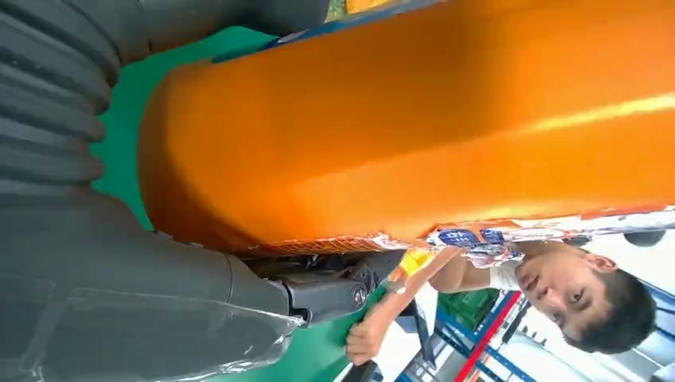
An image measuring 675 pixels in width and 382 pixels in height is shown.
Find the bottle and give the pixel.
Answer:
(437, 120)

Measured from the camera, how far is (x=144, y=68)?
207 mm

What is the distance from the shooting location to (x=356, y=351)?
26.11 inches

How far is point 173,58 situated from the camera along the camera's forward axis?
216 mm

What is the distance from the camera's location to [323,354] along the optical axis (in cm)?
63.9
